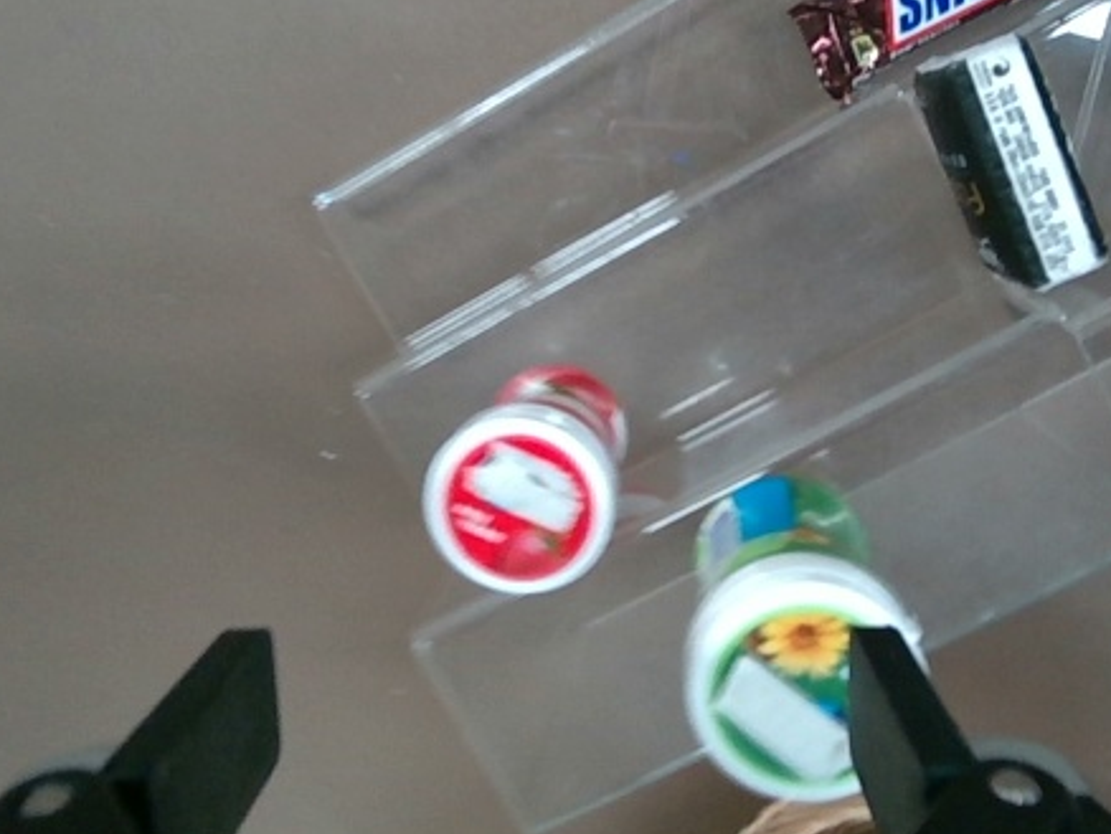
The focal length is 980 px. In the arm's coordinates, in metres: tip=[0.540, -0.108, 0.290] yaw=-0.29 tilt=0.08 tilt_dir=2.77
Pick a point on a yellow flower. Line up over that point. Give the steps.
Yellow flower: at (805, 642)
Spot straight below the gripper: (661, 337)
Error right in the image ≈ 0.044 m
Error up in the image ≈ -0.034 m
Image right, in the arm's axes = (cos(yaw), sin(yaw)) = (cos(-0.29), sin(-0.29)) = (0.958, -0.286)
Image up, in the arm's axes = (-sin(yaw), cos(yaw)) = (0.286, 0.958)
Move = error right * image right + error up * image up = 0.044 * (0.958, -0.286) + (-0.034) * (0.286, 0.958) = (0.032, -0.045) m
Goal = tip + move = (0.540, -0.108) + (0.032, -0.045) = (0.572, -0.153) m
Length of the move = sqrt(0.032^2 + (-0.045)^2) = 0.055 m
Already lined up (within 0.02 m)? 0.055 >= 0.02, so no
